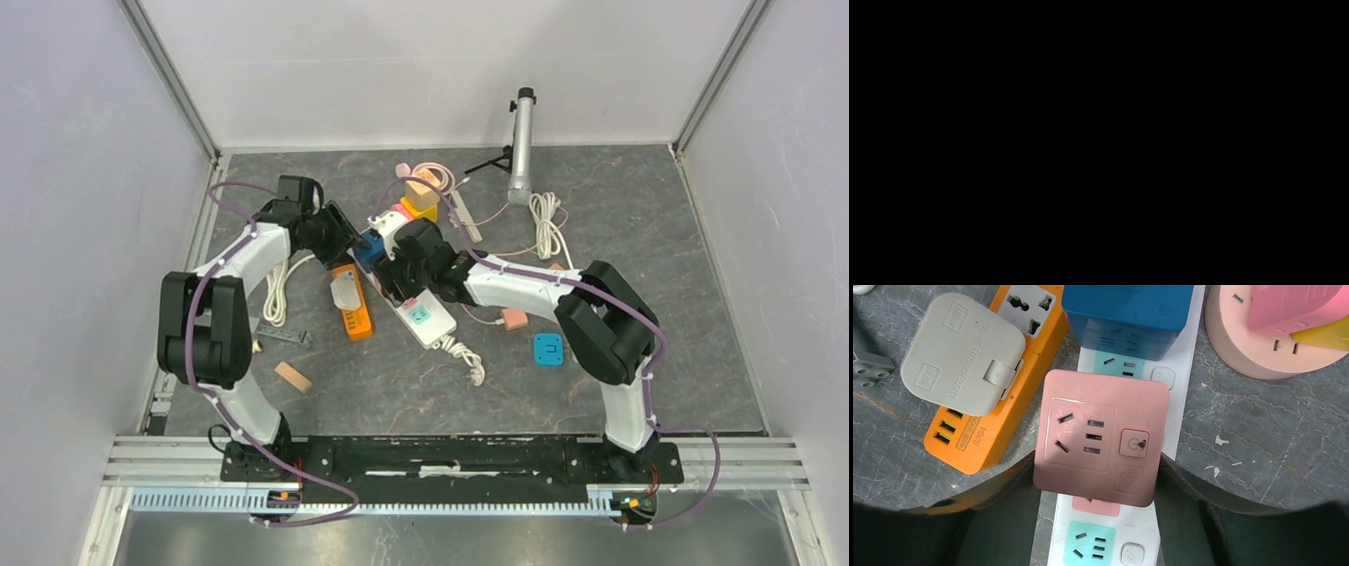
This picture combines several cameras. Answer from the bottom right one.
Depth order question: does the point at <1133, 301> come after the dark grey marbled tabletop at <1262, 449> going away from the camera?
No
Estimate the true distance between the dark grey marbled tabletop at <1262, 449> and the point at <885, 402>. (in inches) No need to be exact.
13in
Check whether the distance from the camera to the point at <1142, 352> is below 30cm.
Yes
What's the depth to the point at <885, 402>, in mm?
221mm
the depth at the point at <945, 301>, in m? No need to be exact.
0.14m
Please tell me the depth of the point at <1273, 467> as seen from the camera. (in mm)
200mm
